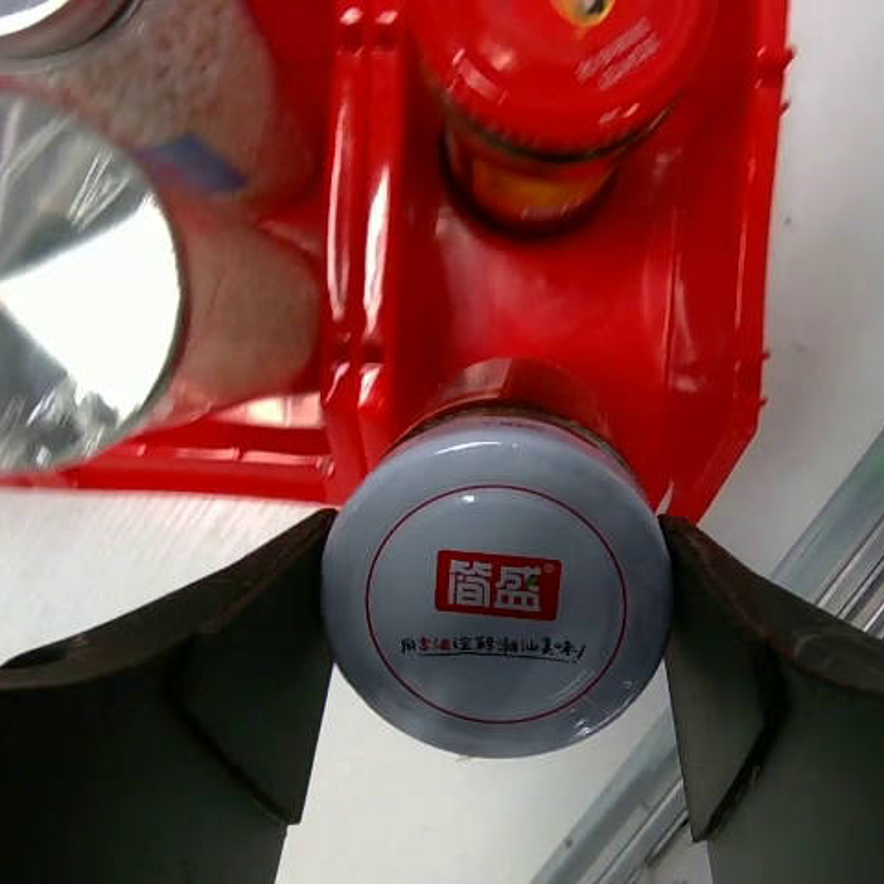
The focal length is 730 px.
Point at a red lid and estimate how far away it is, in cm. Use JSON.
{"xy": [555, 74], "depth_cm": 14.7}
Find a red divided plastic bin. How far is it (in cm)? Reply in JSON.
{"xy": [641, 299], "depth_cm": 28.6}
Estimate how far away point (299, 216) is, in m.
0.273
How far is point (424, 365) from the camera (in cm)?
26.2
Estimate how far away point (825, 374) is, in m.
0.296
